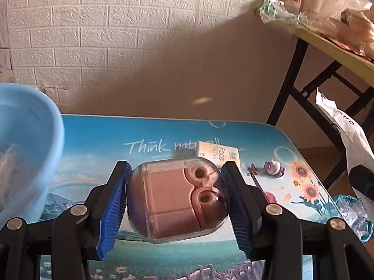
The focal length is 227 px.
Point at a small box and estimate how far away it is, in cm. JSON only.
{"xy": [219, 151], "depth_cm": 31.8}
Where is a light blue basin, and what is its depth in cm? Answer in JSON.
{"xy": [37, 102], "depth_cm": 23.5}
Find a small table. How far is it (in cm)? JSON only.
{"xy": [89, 138], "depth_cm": 33.1}
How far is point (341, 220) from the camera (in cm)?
6.2
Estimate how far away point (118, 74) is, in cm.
79.3
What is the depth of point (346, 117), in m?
0.158
